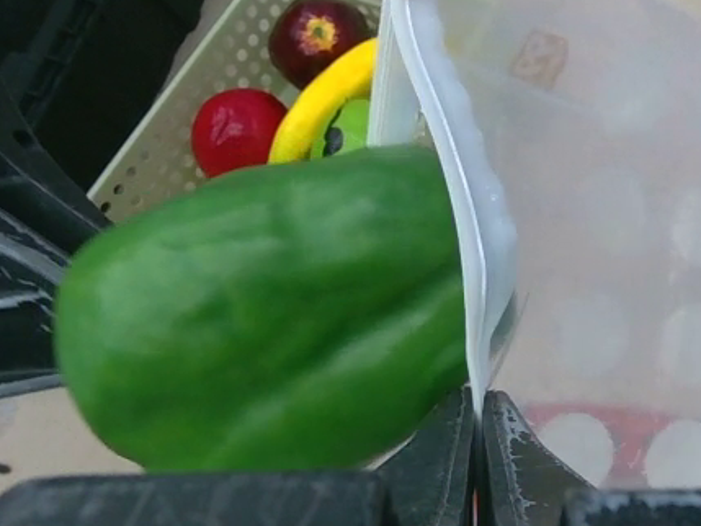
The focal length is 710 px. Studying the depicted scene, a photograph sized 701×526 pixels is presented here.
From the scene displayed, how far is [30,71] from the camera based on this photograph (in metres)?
0.545

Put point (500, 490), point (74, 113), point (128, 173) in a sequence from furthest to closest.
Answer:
point (74, 113) → point (128, 173) → point (500, 490)

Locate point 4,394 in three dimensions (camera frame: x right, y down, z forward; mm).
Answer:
(-86, 33, 201)

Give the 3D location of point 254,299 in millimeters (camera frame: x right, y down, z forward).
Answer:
(-17, 7, 136)

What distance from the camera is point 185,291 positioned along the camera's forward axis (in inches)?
5.41

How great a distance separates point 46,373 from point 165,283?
0.080 metres

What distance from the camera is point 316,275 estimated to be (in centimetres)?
13.7

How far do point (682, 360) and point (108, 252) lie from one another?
0.282 m

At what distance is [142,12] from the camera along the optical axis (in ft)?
2.040

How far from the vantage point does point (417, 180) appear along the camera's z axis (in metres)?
0.143

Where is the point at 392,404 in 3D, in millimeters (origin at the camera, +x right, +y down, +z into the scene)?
(9, 27, 140)

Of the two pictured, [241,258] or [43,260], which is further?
[43,260]

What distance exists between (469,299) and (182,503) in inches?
3.98

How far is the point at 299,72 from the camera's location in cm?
52.0

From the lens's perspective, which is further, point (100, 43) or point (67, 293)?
point (100, 43)

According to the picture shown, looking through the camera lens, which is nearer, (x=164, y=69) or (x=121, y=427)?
(x=121, y=427)

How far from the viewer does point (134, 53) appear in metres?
0.625

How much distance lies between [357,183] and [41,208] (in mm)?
110

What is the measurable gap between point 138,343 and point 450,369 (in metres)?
0.058

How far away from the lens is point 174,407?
0.140m

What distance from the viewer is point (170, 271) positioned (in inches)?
5.47

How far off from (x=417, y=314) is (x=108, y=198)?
1.405 ft

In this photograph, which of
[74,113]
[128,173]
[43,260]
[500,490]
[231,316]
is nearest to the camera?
[500,490]
